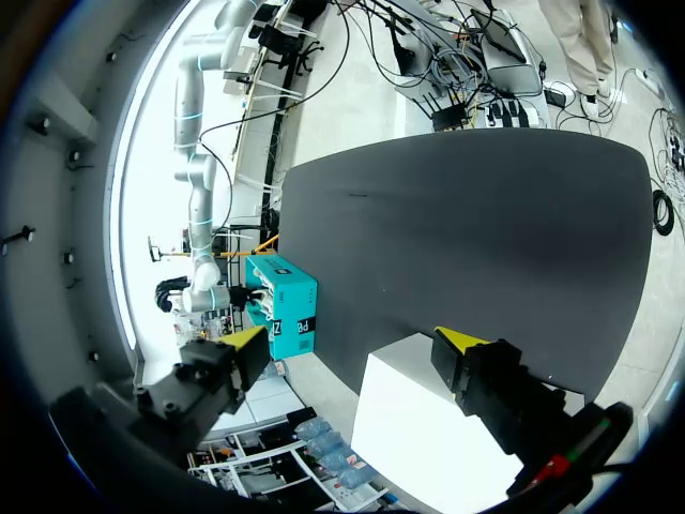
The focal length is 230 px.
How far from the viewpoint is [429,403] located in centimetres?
24.0

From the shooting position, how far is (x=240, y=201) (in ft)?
10.12

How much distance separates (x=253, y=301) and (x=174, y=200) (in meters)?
2.71

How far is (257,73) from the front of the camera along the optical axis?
221.1 centimetres

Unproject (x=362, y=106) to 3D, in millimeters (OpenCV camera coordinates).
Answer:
(107, -1264, 1706)

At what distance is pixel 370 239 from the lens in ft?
1.76

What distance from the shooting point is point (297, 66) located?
2.80 meters

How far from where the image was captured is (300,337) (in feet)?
2.39

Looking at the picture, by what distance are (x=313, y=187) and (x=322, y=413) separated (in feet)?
9.14

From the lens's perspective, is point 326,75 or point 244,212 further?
point 244,212

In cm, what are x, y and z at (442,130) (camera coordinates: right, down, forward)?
(48.2, -62.3, 98.8)

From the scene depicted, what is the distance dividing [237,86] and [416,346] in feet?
13.12

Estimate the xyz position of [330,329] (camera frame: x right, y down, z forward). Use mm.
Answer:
(-64, 254, 685)

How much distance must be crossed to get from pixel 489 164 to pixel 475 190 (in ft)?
0.17

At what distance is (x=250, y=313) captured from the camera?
0.97 m

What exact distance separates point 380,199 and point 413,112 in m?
1.19

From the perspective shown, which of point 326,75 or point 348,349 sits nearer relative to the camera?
point 348,349

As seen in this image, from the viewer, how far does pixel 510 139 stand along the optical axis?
10.55 inches

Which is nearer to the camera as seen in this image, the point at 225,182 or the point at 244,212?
the point at 225,182

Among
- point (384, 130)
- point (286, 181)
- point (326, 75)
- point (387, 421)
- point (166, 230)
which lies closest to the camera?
point (387, 421)

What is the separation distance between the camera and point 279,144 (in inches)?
125.20

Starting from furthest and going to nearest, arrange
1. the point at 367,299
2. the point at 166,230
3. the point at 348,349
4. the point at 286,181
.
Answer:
the point at 166,230 → the point at 286,181 → the point at 348,349 → the point at 367,299

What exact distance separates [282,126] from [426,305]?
12.072ft
